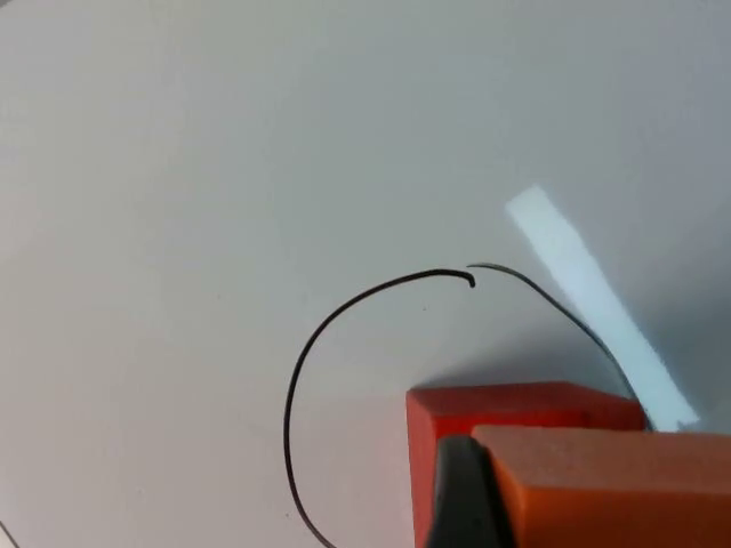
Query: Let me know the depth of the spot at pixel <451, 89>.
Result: ~0.223 m.
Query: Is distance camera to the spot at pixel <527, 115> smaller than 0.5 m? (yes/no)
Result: Yes.
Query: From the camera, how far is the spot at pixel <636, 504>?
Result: ~0.088 m.
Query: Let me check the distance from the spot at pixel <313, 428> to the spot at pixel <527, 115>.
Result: ~0.119 m.
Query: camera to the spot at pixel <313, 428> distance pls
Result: ~0.213 m.
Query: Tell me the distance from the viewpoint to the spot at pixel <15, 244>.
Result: ~0.212 m.
